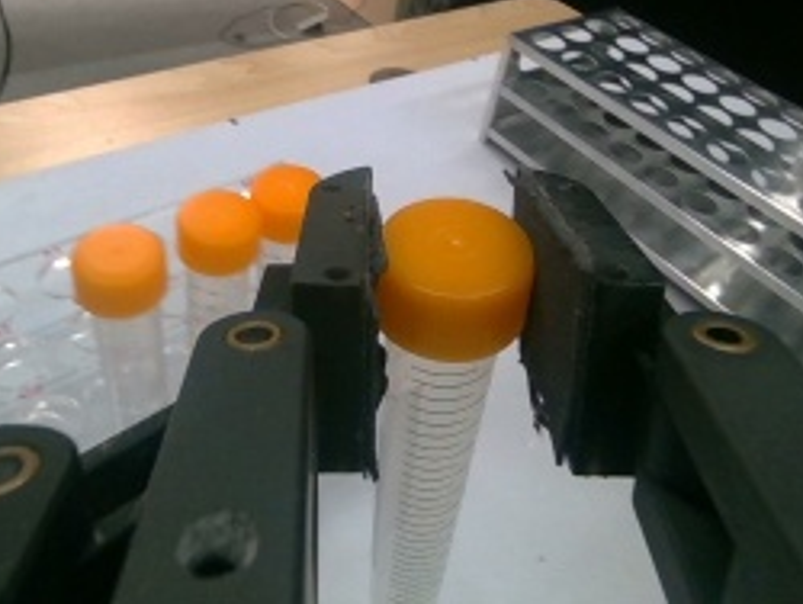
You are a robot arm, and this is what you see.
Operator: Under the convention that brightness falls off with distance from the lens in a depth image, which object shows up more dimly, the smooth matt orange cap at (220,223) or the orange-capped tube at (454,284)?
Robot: the smooth matt orange cap
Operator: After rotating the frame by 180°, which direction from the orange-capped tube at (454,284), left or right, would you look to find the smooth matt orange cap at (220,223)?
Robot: right
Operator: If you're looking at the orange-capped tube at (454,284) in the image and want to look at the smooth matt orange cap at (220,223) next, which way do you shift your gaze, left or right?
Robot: left
